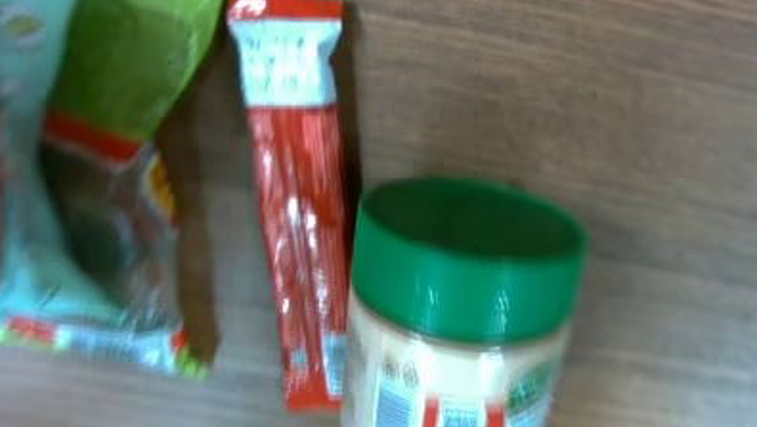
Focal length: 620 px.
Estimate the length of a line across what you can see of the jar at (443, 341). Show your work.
Actual span ≈ 6.1 cm
Edge pixels: (348, 329), (560, 357)
Span in the image = √((560 − 348)² + (357 − 329)²) = 214 px
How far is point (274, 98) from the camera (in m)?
0.185
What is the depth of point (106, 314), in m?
0.204
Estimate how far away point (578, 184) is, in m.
0.207
